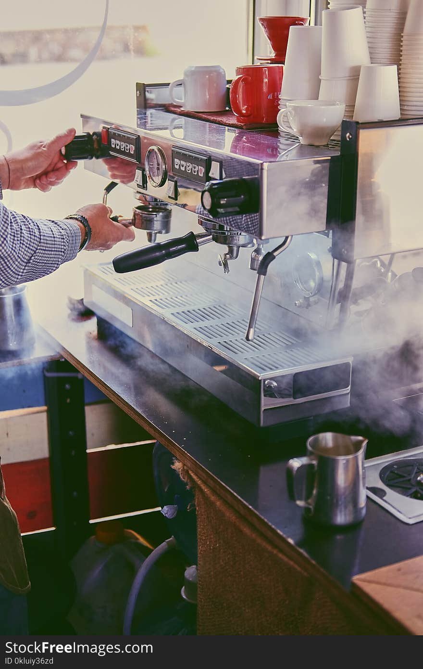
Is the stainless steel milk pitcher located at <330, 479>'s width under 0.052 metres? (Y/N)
N
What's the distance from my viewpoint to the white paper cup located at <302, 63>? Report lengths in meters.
1.98 metres
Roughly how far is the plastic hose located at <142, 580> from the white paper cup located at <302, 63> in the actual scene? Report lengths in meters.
1.11 metres
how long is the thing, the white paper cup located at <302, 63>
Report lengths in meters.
0.13 metres
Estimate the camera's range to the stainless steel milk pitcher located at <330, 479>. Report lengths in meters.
1.70 metres
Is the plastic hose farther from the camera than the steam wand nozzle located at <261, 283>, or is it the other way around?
the plastic hose
